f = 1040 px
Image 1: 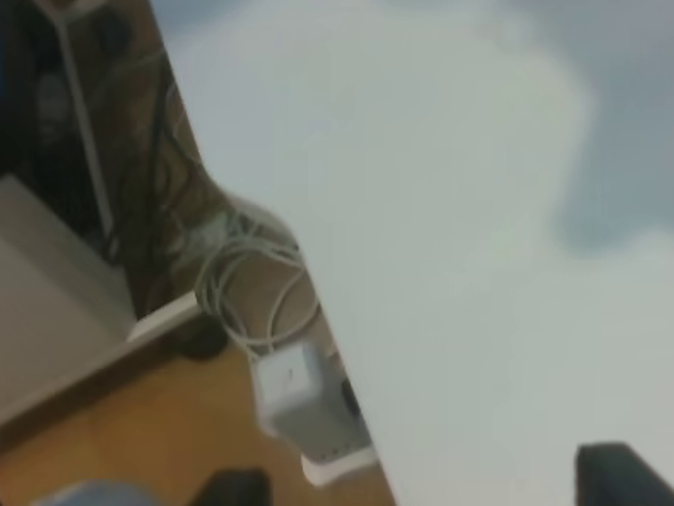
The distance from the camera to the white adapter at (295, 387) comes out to 96.7 cm.
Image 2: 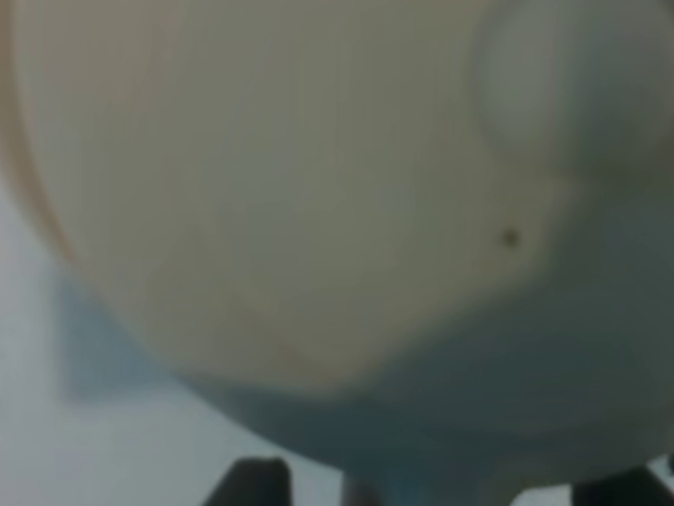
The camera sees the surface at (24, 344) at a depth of 15.4 cm.
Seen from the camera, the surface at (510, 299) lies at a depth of 8.8 cm.
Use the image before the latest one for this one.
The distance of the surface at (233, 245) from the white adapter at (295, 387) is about 40.9 cm.
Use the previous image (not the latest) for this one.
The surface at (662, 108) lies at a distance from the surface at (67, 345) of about 91.5 cm.
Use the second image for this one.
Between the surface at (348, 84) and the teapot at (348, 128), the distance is 0.4 cm.
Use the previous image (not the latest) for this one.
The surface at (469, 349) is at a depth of 32.5 cm.
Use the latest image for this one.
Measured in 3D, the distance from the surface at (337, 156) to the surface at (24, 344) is 8.5 cm.
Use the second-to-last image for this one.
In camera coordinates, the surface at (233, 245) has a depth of 134.2 cm.
